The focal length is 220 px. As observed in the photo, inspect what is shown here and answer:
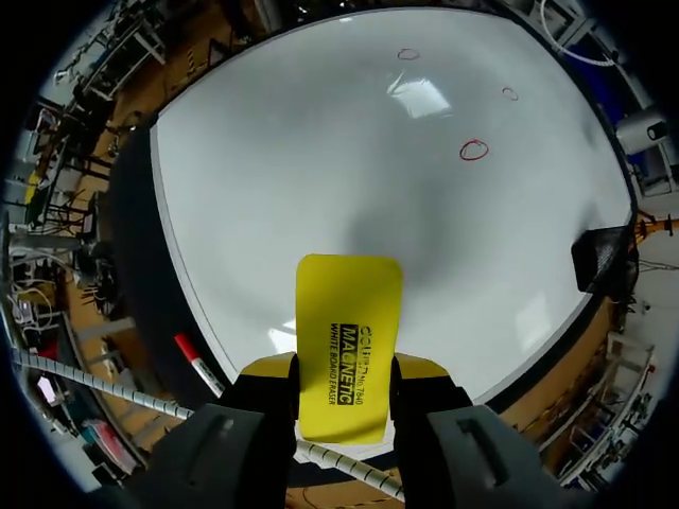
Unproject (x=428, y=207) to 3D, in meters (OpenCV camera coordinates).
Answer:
(0.078, -0.049, 0.195)

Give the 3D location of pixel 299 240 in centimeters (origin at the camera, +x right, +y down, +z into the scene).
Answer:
(-4.1, -1.8, 20.1)

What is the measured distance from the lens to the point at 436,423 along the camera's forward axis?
5.3 centimetres

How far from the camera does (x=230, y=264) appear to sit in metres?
0.204

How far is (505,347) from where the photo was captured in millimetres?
191

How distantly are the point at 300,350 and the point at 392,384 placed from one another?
4.8cm

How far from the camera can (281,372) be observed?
0.088 meters

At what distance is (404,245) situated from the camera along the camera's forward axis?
0.644 feet

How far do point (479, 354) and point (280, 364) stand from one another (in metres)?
0.206

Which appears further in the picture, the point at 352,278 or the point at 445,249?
the point at 445,249

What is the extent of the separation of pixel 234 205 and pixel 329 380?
18.8cm

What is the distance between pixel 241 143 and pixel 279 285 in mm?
162

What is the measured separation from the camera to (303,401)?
0.324ft

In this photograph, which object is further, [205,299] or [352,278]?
[205,299]

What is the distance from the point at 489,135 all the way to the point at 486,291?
0.585 feet

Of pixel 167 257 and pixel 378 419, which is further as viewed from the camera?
pixel 167 257

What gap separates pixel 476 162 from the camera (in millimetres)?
192

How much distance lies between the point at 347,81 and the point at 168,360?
427 millimetres

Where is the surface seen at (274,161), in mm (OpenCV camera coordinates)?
(-71, -98, 202)

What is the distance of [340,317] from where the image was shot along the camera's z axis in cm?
10.0

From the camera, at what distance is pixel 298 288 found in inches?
3.99
